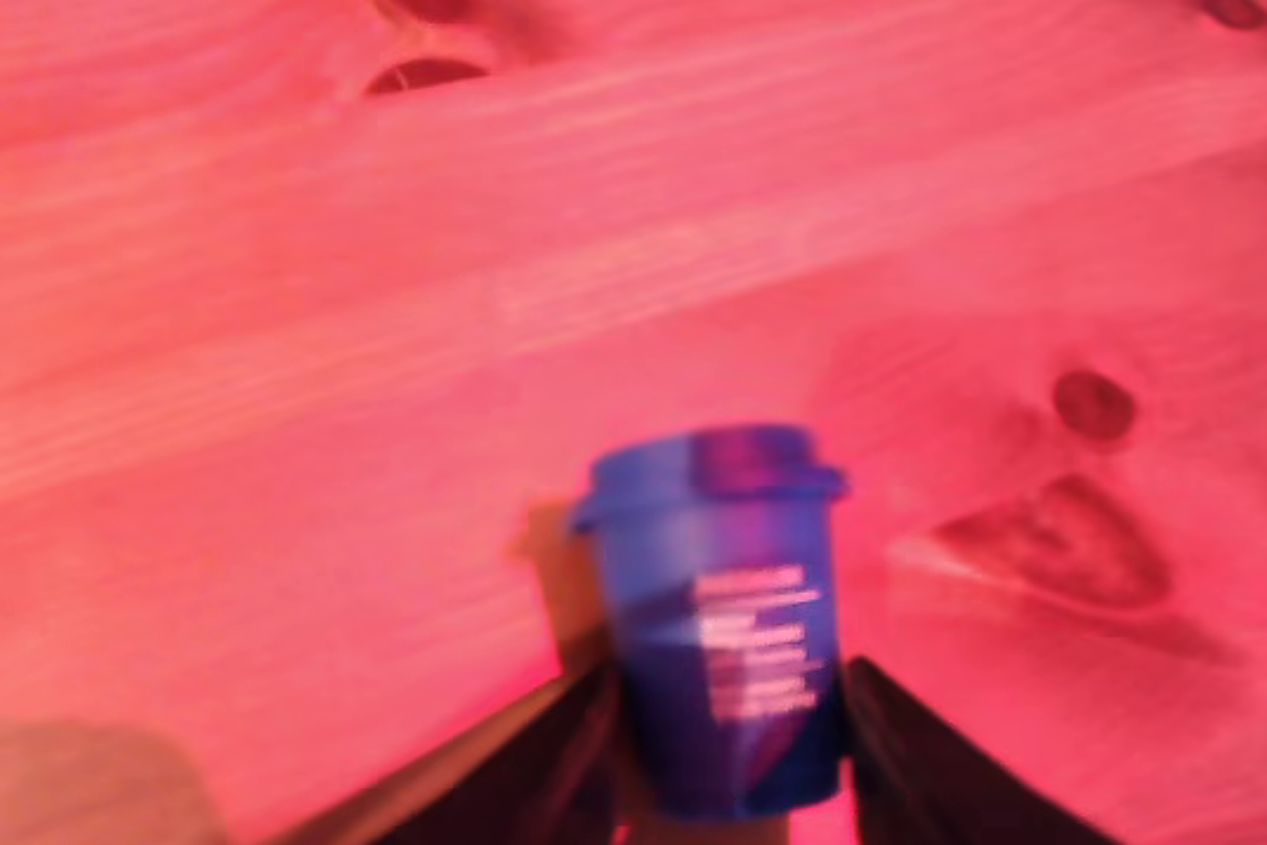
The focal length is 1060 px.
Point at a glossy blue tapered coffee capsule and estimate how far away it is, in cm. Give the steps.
Position in the image: (718, 617)
Endpoints: (710, 430), (710, 820)
Size in the image = 820 - 430 = 390 px
Physical size ~ 4.3 cm
Depth = focal length * physical size / size in the image = 1060 * 4.3 / 390 = 11.7 cm
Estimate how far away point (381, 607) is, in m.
0.139
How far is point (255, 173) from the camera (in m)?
0.155
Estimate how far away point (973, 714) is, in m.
0.155
